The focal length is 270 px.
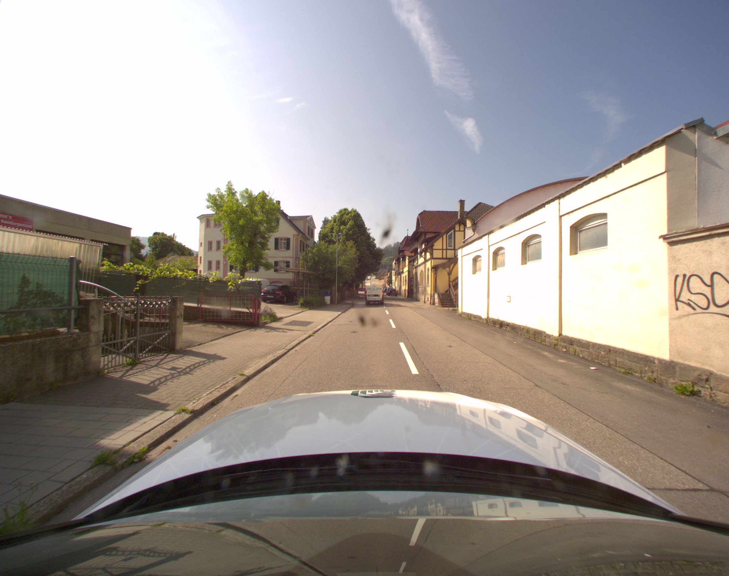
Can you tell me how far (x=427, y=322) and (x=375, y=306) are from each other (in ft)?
36.5

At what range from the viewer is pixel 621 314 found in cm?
532

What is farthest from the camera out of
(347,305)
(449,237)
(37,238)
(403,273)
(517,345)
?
(403,273)

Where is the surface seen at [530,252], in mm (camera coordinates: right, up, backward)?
(5312, 1099, -9023)

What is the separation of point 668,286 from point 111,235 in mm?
31251

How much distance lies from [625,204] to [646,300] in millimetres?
1849

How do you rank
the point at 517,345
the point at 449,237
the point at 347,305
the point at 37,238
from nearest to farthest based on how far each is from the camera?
1. the point at 517,345
2. the point at 37,238
3. the point at 347,305
4. the point at 449,237

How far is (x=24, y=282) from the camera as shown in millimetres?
3591

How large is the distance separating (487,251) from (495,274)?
1.27 meters

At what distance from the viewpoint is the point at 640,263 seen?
4961 mm

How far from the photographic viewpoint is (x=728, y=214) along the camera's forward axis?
4185mm

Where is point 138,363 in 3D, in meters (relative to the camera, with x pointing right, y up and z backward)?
(-4.20, -1.38, -4.96)

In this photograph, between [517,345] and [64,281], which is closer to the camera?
[64,281]

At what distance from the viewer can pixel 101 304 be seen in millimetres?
4360

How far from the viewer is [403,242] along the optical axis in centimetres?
6421

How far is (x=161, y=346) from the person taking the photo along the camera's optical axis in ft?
19.8

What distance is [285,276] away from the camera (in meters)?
38.3

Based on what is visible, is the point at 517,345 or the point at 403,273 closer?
the point at 517,345

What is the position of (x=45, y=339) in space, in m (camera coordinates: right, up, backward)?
(-4.33, -0.69, -3.65)

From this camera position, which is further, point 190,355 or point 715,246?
point 190,355

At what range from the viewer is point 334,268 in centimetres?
2428

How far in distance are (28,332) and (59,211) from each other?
22.5 metres

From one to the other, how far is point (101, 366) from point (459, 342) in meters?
7.73
